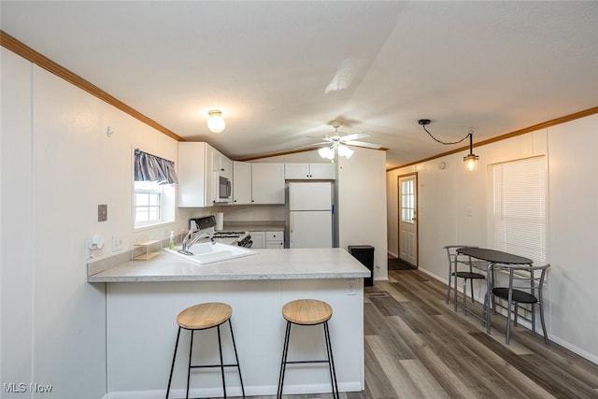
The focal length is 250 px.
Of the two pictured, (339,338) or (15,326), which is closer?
(15,326)

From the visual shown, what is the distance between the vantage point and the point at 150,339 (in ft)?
6.04

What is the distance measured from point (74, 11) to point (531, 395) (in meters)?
3.54

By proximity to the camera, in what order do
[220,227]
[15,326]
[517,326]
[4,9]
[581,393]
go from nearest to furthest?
[4,9]
[15,326]
[581,393]
[517,326]
[220,227]

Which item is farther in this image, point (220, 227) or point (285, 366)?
point (220, 227)

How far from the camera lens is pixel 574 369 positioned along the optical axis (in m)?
2.14

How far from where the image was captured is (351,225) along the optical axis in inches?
175

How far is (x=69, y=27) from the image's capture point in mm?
1119

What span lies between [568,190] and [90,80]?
13.3 ft

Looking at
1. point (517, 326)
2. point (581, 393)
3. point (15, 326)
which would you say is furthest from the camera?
point (517, 326)

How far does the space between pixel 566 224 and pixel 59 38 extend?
4.04m

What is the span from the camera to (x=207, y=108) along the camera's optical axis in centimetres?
221

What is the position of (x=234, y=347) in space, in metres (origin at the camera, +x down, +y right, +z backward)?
(1.09, -0.48, -1.86)

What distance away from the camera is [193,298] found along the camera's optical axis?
186 centimetres

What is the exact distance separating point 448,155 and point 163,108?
420 cm

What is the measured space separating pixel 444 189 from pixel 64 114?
4.81 m

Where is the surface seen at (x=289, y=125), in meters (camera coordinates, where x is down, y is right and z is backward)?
(-0.90, -0.12, -3.07)

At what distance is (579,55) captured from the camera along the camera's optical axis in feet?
4.83

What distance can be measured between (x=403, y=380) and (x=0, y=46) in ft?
10.4

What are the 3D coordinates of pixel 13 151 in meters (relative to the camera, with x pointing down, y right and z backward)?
(-0.23, -1.35, -1.20)

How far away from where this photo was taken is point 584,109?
224 centimetres

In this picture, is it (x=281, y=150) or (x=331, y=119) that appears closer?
(x=331, y=119)

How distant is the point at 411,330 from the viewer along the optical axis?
9.23 ft
